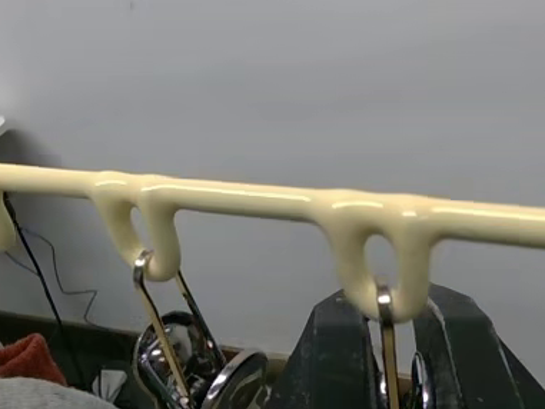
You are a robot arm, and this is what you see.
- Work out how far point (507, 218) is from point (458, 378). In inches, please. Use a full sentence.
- Going straight from point (507, 218) to point (458, 378) covers 0.8 inches.
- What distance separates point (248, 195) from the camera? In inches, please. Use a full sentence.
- The distance between the lens and point (248, 195) is 3.4 inches.
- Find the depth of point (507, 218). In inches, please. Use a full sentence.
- The camera is separated from point (507, 218) by 2.7 inches.
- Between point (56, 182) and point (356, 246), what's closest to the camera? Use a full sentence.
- Of point (356, 246) and point (56, 182), the one nearer the lens is point (356, 246).
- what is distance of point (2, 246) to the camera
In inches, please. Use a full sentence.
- The camera sees point (2, 246) at a depth of 4.8 inches.
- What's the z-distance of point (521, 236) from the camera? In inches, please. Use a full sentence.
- Point (521, 236) is at a depth of 2.7 inches.
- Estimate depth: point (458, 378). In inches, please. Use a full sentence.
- Along the camera's viewing axis, point (458, 378) is 2.7 inches out.
